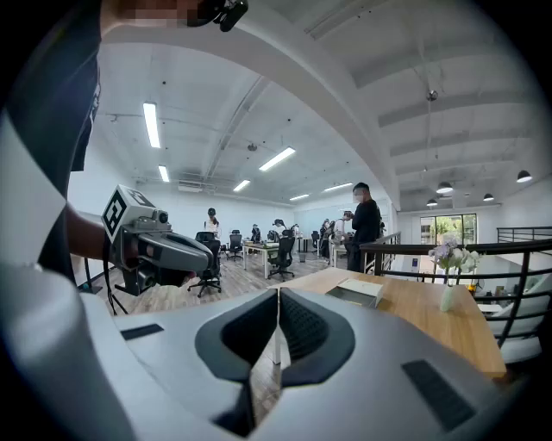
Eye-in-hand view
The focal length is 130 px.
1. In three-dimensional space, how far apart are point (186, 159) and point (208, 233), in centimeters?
approx. 328.4 cm
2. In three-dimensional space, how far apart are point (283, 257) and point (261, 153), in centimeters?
approx. 329.4 cm
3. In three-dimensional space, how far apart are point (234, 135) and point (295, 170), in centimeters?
approx. 303.5 cm
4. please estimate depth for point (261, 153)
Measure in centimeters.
approx. 392.3 cm
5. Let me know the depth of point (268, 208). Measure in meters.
approx. 6.713 m
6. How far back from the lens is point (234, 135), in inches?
approx. 106.2 in
